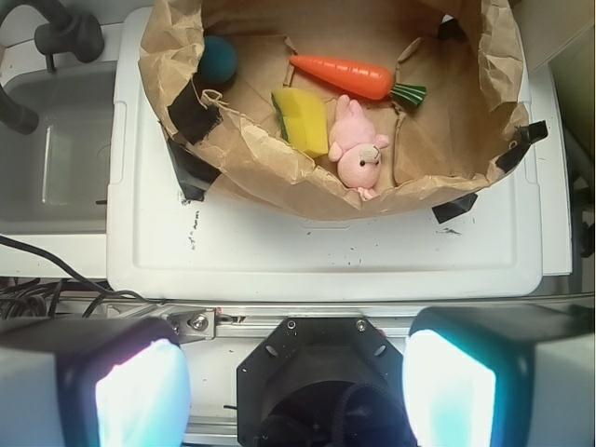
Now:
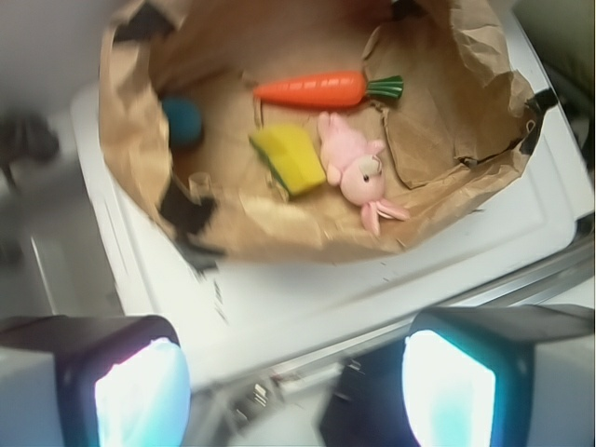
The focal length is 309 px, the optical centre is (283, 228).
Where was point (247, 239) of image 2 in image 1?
[234, 158]
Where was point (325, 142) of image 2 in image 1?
[338, 120]
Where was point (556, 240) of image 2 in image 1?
[518, 284]
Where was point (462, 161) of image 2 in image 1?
hidden
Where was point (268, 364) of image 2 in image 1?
[218, 301]
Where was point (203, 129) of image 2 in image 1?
[234, 76]
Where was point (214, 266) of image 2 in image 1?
[201, 197]
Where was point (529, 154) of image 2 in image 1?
[504, 170]
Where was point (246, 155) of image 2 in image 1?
[266, 111]
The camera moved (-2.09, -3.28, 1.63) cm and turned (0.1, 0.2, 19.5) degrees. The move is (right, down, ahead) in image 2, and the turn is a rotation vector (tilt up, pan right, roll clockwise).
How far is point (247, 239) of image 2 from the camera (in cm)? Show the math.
In image 1: (234, 158)
Lens distortion: small
Corrected for the turn = (234, 158) rotated by (-0.1, -0.2, -19.5) degrees = (212, 179)
Parallax in y = 179 - 239 = -60 px
Pixels from centre = 179 - 228 = -49 px
Depth = (focal length · move down - pixels from centre · move ahead) / parallax = (309 · (-3.28) - (-49) · 1.63) / (-60) = (-1013.52 - (-79.87)) / (-60) = -933.65 / (-60) = 15.6 cm
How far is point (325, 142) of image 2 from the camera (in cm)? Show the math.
In image 1: (338, 120)
Lens distortion: small
Corrected for the turn = (338, 120) rotated by (-0.1, -0.2, -19.5) degrees = (298, 109)
Parallax in y = 109 - 142 = -33 px
Pixels from centre = 109 - 228 = -119 px
Depth = (focal length · move down - pixels from centre · move ahead) / parallax = (309 · (-3.28) - (-119) · 1.63) / (-33) = (-1013.52 - (-193.97)) / (-33) = -819.55 / (-33) = 24.8 cm
